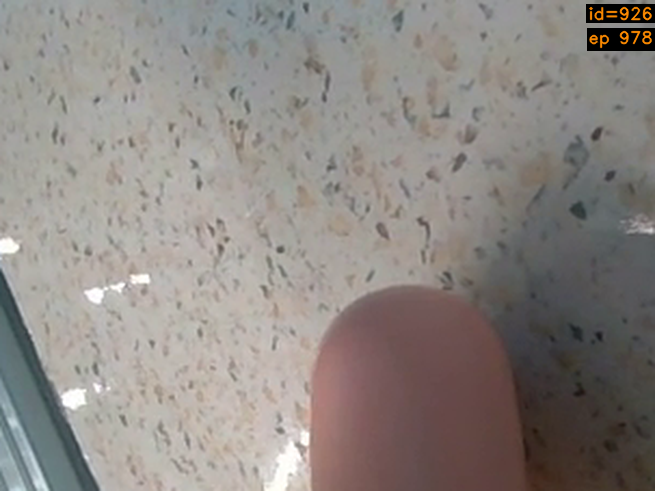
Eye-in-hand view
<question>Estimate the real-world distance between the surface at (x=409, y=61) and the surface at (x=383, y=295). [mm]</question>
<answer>40 mm</answer>
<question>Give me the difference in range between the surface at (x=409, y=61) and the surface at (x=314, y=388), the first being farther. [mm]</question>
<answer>27 mm</answer>
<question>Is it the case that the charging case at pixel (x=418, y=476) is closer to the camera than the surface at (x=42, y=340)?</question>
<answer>Yes</answer>
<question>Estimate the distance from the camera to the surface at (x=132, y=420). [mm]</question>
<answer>204 mm</answer>
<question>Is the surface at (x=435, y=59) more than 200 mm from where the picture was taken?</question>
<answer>No</answer>
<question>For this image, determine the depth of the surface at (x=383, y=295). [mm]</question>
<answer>85 mm</answer>
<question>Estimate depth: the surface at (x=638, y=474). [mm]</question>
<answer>92 mm</answer>
